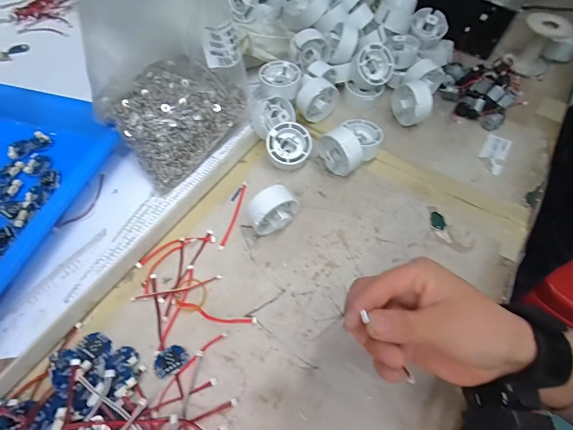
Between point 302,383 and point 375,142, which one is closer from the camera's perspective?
point 302,383

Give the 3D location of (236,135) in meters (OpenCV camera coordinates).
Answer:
(-0.063, -0.100, 0.405)

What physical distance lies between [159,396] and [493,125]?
513 millimetres

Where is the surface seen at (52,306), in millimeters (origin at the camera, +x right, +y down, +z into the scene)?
(-210, 82, 288)

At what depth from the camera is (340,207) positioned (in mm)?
382

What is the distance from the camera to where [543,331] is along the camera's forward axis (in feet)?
0.678

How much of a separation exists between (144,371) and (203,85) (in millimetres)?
294

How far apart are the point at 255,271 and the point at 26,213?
9.41 inches

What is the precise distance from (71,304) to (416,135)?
45.3 cm

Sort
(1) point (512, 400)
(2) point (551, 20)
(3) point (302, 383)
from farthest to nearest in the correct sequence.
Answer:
(2) point (551, 20)
(3) point (302, 383)
(1) point (512, 400)

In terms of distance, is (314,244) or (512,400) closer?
(512,400)

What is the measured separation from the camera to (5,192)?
1.131ft

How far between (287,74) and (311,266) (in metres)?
0.265

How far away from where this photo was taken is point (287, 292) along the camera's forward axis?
32.5 centimetres

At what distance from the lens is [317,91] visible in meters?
0.411

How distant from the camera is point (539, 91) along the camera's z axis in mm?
492

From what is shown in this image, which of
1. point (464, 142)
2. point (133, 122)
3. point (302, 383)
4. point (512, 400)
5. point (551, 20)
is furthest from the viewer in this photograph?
point (551, 20)

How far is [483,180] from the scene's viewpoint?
40.0 centimetres

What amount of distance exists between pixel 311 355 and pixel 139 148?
10.73 inches

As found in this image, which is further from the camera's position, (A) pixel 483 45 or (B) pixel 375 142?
(A) pixel 483 45

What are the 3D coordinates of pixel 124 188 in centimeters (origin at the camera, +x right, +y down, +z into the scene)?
(-18.0, -2.9, 35.8)

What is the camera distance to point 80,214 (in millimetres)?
338

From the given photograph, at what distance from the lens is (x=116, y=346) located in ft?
0.972
